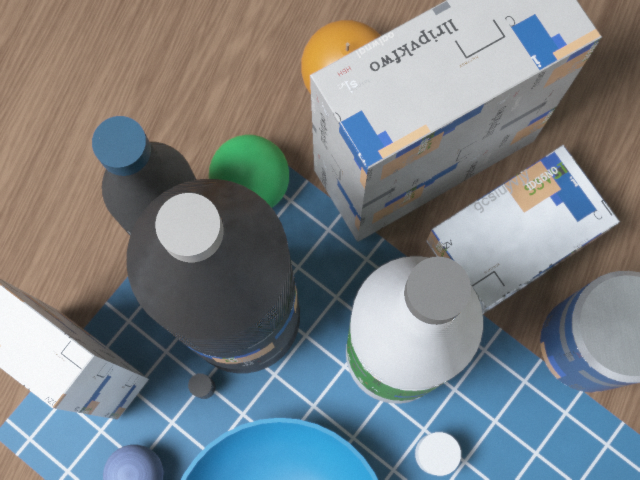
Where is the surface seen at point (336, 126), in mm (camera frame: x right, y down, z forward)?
(10, -68, 603)

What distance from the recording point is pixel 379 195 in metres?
0.67

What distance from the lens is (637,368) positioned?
65.0cm

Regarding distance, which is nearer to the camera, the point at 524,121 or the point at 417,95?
the point at 417,95

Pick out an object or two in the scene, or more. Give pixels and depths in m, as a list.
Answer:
- cap (201,386): 0.731 m

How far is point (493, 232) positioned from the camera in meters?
0.74

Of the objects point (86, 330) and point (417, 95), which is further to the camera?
point (86, 330)

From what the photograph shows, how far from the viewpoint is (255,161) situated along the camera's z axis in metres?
0.73

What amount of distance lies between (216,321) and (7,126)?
36.8 centimetres

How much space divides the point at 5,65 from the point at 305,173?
0.26 metres

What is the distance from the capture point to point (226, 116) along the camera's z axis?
0.80 metres

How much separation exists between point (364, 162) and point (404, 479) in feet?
0.91

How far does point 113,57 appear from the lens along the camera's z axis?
81.6 centimetres

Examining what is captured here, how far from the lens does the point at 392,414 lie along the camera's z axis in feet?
2.47

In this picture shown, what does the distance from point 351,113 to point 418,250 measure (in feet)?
0.71

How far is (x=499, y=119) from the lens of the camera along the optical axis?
2.144 ft

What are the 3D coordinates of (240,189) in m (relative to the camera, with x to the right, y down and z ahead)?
(-0.043, -0.027, 0.543)

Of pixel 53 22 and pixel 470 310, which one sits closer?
pixel 470 310
